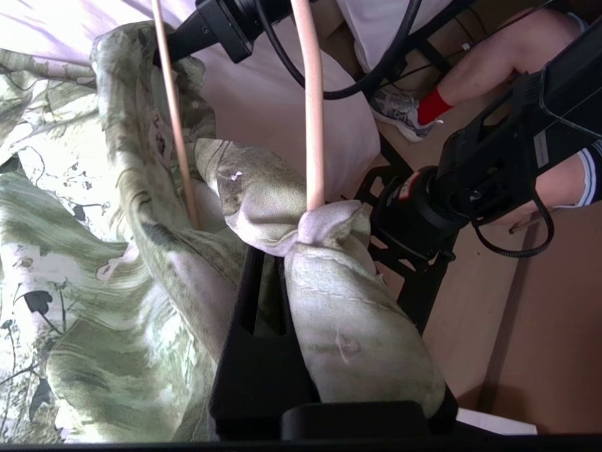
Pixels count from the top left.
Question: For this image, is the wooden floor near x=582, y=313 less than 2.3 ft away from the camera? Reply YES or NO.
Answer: NO

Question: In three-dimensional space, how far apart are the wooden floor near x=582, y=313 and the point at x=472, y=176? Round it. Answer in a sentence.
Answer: It's about 5 ft.

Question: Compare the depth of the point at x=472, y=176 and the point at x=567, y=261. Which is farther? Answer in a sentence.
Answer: The point at x=567, y=261 is farther.

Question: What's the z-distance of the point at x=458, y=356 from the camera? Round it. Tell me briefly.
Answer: 5 ft.

